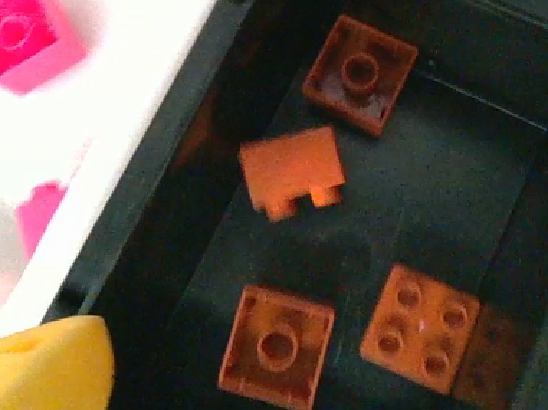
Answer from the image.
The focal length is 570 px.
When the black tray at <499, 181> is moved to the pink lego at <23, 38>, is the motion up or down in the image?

up

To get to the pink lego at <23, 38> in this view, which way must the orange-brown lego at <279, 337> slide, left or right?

left

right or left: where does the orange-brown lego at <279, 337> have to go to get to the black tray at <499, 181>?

right

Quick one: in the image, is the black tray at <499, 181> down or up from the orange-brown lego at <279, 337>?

up

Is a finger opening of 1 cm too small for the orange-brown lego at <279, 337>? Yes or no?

yes

